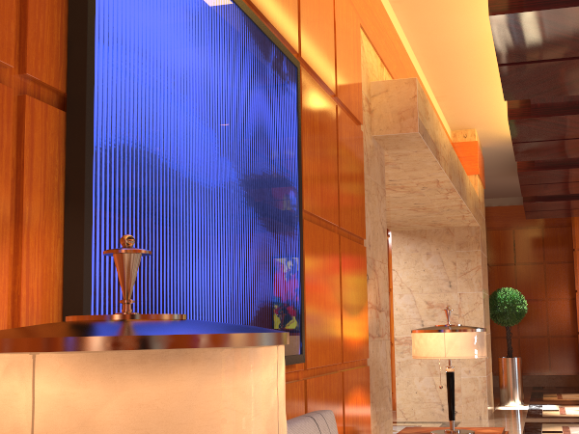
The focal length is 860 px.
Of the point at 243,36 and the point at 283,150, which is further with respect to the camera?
the point at 283,150

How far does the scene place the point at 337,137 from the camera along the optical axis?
5168 mm

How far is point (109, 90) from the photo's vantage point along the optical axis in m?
2.33

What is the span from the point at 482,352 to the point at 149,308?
2995 mm

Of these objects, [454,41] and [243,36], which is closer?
[243,36]

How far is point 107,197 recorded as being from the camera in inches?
90.1

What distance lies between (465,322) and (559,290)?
7079mm

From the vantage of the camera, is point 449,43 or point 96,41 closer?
point 96,41

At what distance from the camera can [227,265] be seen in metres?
3.11

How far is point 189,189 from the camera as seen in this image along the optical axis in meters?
2.82

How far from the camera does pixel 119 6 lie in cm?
241

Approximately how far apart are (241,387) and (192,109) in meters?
1.91

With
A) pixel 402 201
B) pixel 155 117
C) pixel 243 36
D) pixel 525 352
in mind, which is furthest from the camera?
pixel 525 352

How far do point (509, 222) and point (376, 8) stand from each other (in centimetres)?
1283

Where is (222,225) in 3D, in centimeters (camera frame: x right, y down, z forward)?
(-24, 3, 308)

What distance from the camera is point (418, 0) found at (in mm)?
7566

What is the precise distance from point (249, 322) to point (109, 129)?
122 cm

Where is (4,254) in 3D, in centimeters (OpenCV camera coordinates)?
(-63, 8, 193)

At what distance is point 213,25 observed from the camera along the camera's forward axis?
10.2 ft

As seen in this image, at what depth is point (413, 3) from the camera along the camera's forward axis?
763 cm

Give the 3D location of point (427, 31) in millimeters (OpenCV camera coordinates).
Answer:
(1351, -1823, 8345)

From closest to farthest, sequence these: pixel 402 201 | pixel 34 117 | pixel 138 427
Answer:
pixel 138 427, pixel 34 117, pixel 402 201

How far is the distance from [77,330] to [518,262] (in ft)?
60.4
